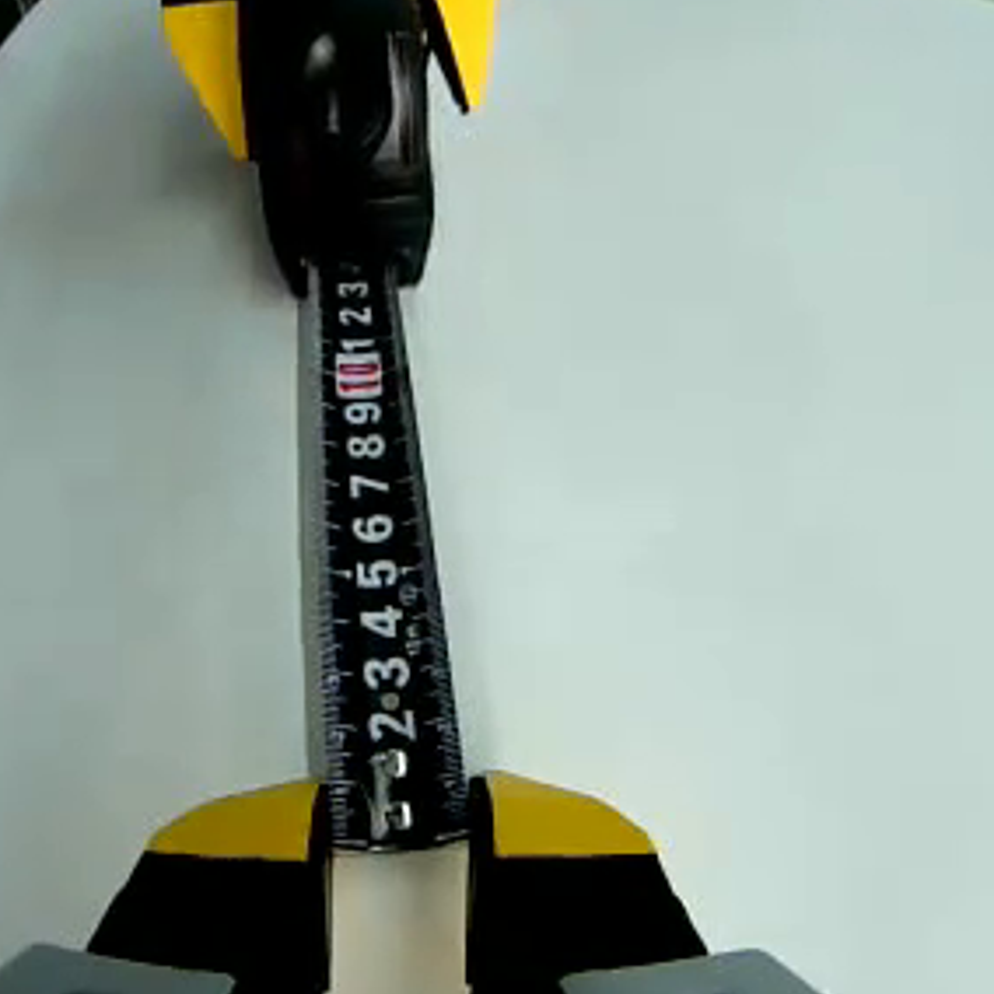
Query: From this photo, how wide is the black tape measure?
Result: approximately 21 mm
